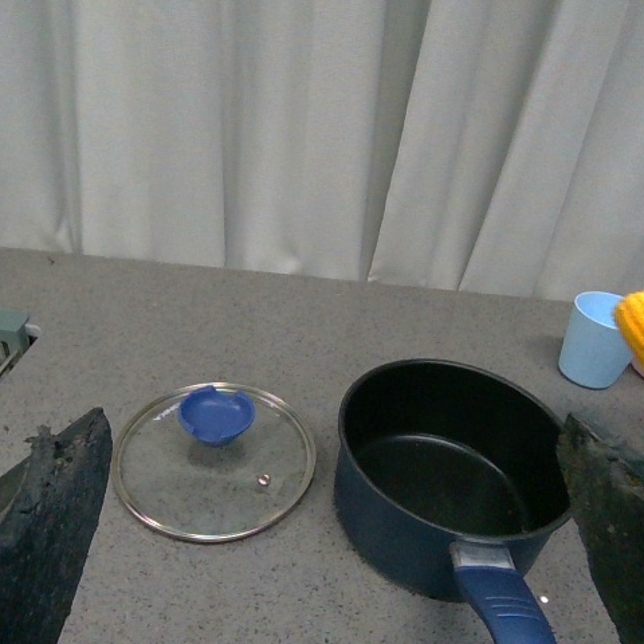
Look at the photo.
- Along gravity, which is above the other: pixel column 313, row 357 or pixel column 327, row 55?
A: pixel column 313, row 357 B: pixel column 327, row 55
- B
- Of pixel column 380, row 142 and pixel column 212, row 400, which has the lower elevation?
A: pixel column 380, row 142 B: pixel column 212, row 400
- B
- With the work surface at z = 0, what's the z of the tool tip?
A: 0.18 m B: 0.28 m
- B
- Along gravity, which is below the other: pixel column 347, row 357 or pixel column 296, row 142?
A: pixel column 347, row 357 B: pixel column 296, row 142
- A
